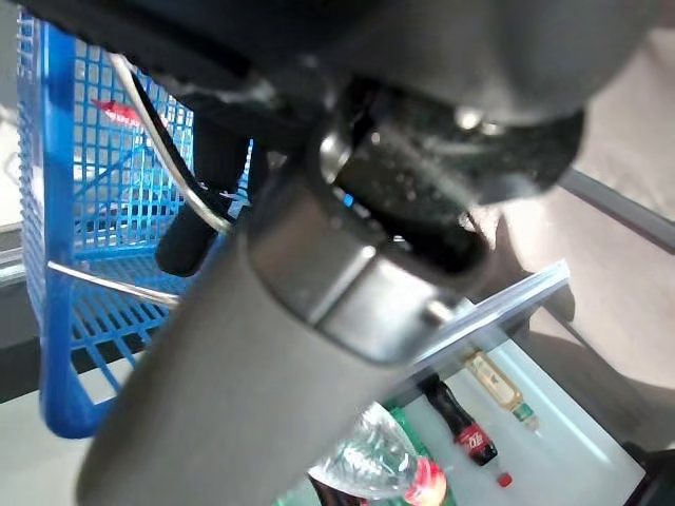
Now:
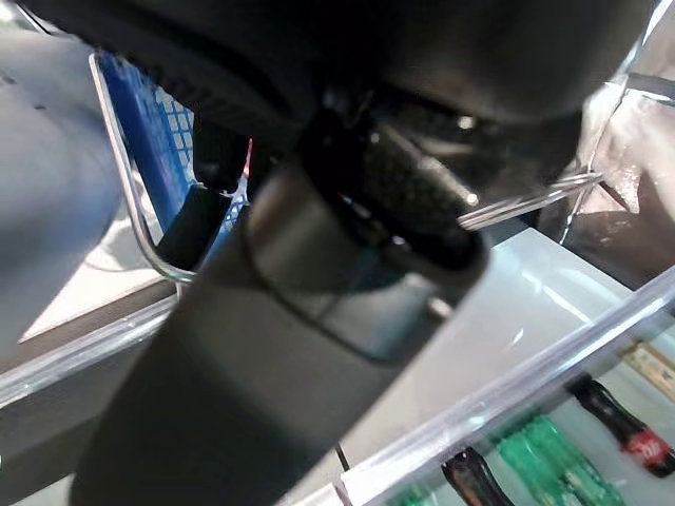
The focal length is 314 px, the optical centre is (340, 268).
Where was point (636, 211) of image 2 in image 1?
[493, 247]
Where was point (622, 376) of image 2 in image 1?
[463, 380]
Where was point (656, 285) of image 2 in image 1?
[493, 301]
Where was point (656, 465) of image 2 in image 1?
[478, 454]
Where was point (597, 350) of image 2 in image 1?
[442, 349]
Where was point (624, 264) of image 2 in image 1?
[479, 289]
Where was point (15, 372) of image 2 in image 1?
out of view
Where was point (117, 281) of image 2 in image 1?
out of view
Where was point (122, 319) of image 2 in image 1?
out of view
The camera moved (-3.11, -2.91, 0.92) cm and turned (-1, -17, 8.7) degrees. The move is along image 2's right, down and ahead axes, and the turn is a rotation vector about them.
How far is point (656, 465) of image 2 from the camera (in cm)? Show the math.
Match in image 1: (478, 454)
Lens distortion: too large to triangulate
Depth: about 50.4 cm
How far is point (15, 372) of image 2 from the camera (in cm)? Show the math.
Match in image 1: out of view, so can't triangulate
Depth: about 56.8 cm
